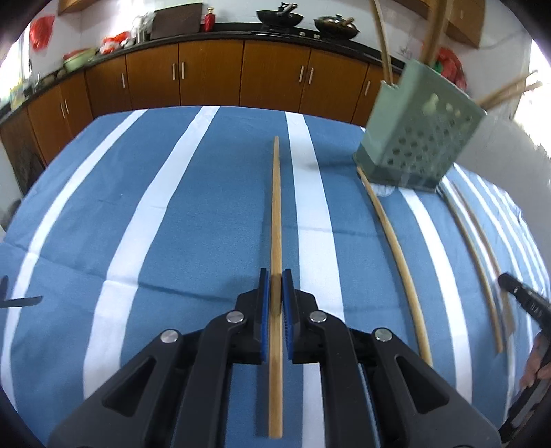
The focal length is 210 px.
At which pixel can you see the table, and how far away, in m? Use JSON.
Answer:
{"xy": [137, 206], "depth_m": 0.150}

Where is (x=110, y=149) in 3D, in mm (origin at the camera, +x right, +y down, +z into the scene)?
(-211, -96, 197)

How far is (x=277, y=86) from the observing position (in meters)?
1.074

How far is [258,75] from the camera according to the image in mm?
1013

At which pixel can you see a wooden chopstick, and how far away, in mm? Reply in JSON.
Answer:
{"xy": [276, 206], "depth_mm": 164}

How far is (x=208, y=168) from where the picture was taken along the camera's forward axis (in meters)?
0.190

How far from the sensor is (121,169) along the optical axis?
176 millimetres

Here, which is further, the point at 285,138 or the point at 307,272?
the point at 285,138

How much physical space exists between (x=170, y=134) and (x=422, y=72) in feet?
0.918

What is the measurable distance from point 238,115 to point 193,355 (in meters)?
0.294

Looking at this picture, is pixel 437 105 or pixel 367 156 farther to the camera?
pixel 367 156

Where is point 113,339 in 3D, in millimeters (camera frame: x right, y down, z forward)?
(-97, 69, 85)

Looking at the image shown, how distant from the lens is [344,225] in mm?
168

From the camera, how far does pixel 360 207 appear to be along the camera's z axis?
0.607 feet

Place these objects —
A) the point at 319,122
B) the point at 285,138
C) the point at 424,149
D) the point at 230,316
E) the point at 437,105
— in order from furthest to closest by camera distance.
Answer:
the point at 319,122 → the point at 285,138 → the point at 424,149 → the point at 437,105 → the point at 230,316

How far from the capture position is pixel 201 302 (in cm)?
11.4

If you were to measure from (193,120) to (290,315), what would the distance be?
277 mm

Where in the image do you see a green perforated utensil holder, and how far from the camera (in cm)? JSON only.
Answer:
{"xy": [417, 137], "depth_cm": 16.7}

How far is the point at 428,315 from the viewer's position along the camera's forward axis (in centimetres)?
12.3

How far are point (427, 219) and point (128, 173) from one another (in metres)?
0.325
